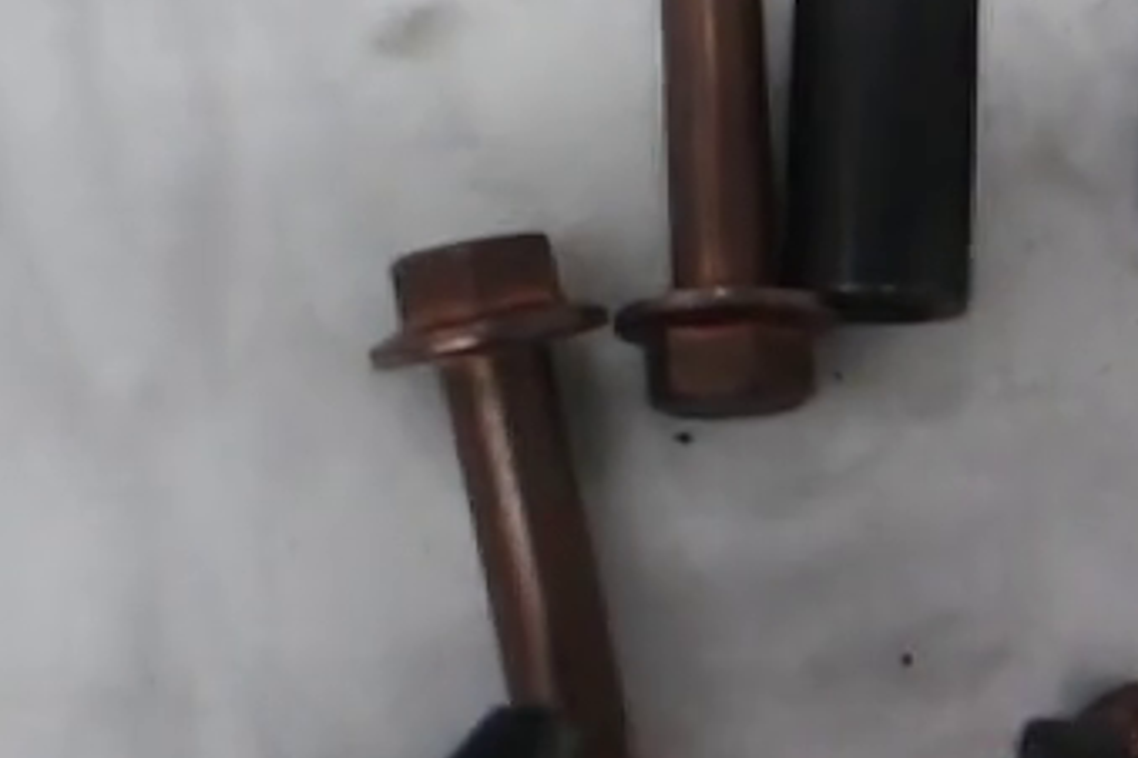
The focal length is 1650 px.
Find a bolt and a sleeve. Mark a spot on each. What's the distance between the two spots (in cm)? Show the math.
Bolt: pixel (703, 25), depth ~ 15.7 cm
Sleeve: pixel (881, 125), depth ~ 15.4 cm
Difference across the image ~ 1.9 cm
Depth difference = 15.7 - 15.4 = 0.3 cm
Total distance = sqrt(difference across the image**2 + depth difference**2) = sqrt(1.9**2 + 0.3**2) = 1.9 cm
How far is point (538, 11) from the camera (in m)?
0.16
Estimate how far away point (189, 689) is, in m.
0.15
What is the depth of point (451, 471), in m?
0.15
